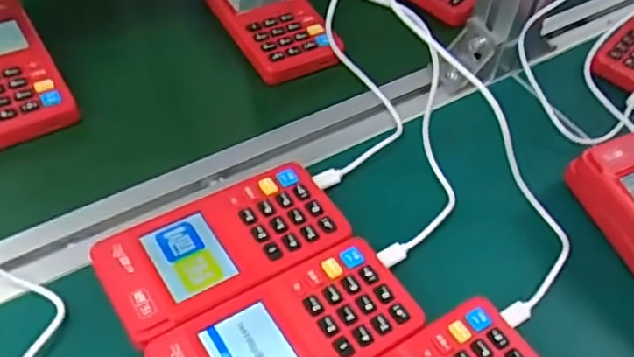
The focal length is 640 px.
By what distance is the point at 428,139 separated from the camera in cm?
42.9

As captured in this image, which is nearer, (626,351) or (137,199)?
(626,351)

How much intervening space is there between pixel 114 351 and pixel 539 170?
0.287 metres

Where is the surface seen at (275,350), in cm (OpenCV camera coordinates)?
(-2.1, 8.8, 33.4)

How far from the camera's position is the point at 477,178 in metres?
0.426

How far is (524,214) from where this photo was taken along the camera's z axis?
415 millimetres

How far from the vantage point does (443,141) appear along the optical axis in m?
0.436

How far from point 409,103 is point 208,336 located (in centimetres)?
22.7

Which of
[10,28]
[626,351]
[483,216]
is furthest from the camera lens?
[10,28]

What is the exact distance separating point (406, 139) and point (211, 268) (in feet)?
0.553

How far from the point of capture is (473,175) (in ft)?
1.403

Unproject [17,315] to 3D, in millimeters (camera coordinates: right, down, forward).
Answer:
(-161, 74, 362)

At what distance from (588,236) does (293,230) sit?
194mm

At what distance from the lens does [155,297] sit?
347 mm

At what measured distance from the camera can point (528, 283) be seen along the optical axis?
0.382 metres

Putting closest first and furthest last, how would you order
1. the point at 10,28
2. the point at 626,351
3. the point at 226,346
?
the point at 226,346 → the point at 626,351 → the point at 10,28

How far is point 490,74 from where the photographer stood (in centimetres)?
50.0

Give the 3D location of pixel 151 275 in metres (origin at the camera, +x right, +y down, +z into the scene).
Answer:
(-0.088, 0.052, 0.355)

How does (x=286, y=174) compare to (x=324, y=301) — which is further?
(x=286, y=174)

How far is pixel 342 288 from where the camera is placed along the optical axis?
35.9cm

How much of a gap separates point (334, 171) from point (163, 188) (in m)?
0.114

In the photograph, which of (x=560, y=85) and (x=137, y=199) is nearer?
(x=137, y=199)

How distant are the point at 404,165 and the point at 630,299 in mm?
170
